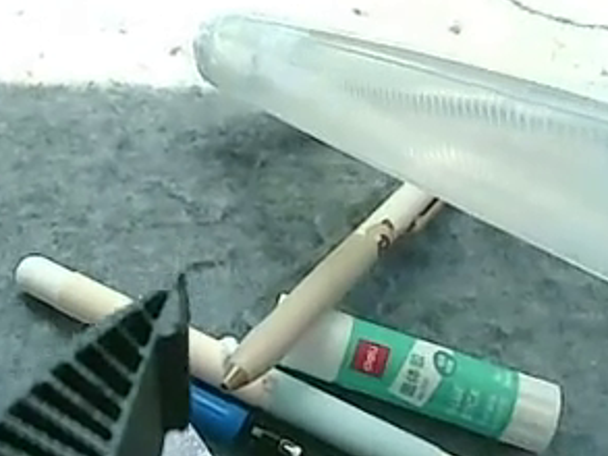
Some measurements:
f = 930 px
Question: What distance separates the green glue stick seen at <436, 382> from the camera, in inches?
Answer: 10.3

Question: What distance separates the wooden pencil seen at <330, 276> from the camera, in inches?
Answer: 10.3

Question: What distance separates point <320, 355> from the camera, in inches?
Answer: 10.2

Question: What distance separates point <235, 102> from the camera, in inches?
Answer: 12.8

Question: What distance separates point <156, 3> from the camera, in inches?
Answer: 13.6

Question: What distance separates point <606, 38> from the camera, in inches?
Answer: 14.8

